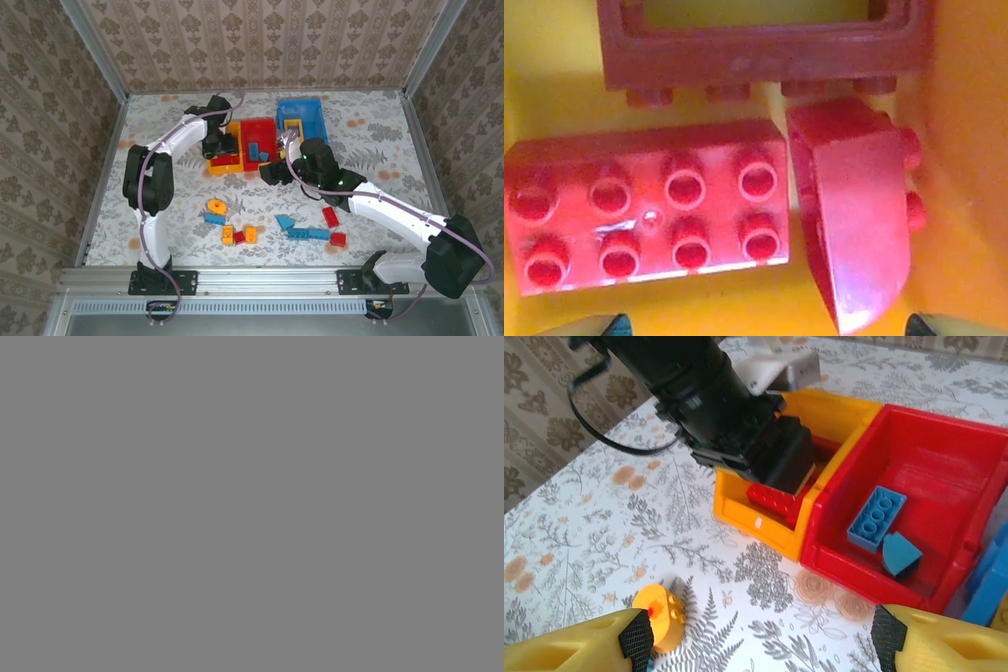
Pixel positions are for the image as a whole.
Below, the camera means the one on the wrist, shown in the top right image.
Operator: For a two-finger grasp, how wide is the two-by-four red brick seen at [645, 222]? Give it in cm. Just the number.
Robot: 3.5
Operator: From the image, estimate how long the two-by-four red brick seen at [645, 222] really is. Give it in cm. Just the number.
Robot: 6.2
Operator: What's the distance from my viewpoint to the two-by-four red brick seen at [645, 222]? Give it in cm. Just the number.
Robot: 12.3
